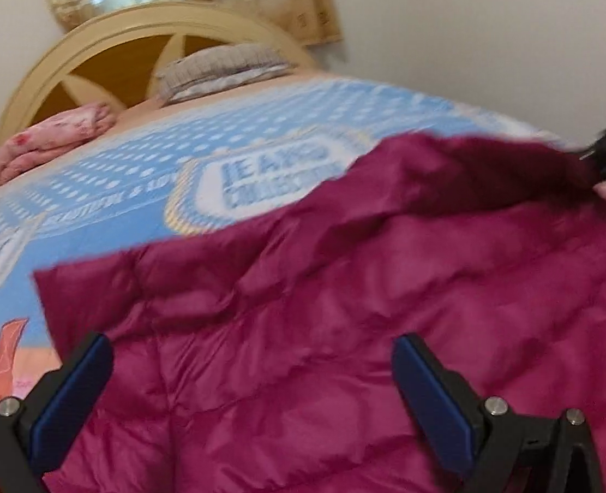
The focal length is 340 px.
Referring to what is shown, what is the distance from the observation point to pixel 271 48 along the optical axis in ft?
4.409

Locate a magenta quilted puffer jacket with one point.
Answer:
[342,358]

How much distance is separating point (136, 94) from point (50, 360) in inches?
59.75

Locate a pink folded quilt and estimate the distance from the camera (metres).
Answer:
(53, 140), 0.887 metres

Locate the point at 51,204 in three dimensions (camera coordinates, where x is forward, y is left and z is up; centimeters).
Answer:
(53.3, 50.6, 8.4)

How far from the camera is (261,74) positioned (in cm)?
121.3

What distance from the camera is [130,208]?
44.8cm

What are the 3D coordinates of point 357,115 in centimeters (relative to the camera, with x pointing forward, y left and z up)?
(65.1, -11.8, 26.8)

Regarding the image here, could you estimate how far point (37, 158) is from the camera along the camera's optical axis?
874 millimetres

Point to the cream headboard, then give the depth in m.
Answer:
(129,47), 1.215 m

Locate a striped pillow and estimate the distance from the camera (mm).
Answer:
[222, 69], 1211 mm

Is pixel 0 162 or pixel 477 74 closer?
pixel 0 162

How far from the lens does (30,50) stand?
1035 millimetres

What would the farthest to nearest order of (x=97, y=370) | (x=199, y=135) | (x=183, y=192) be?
(x=199, y=135), (x=183, y=192), (x=97, y=370)

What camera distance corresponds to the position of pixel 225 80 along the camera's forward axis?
1.198 metres

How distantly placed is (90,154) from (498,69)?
5.413 feet

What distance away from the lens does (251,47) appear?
1294 millimetres

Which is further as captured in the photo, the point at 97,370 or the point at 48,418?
the point at 97,370

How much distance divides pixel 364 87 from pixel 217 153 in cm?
52.8

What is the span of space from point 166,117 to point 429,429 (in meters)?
1.128

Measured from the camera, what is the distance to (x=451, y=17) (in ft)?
4.007
